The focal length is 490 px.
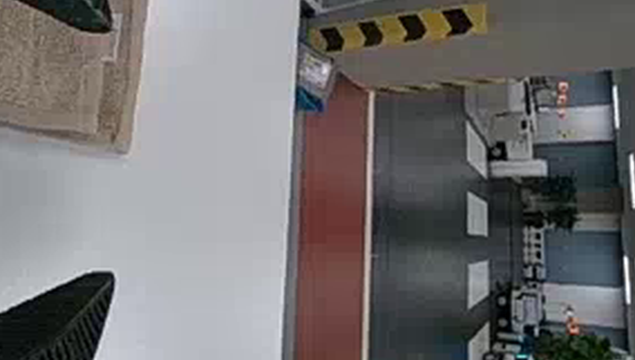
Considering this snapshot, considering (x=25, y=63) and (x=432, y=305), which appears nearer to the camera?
(x=25, y=63)

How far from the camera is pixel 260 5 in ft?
1.33

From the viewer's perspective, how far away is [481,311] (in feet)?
24.16

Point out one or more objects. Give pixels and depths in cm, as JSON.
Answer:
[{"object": "pale label", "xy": [112, 45], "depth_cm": 25.4}]

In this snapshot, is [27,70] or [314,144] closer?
[27,70]

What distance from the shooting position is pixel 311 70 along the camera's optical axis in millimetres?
2067

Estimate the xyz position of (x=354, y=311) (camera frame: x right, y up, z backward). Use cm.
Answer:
(20.3, -73.3, -276.5)

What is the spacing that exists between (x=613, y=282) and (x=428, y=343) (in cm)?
1144.8

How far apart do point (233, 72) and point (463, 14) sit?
5.970ft

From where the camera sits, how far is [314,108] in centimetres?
217.9

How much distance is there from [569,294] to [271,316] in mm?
15355

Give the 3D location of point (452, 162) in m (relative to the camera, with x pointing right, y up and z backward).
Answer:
(1.532, 0.209, -5.557)

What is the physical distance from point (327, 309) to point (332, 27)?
53.66 inches

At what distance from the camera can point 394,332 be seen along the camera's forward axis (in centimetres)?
346.6

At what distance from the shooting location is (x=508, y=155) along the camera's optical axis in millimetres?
8829

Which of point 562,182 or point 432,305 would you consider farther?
point 562,182

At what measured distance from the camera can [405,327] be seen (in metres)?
3.70

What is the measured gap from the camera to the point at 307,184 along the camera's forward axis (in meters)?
2.26
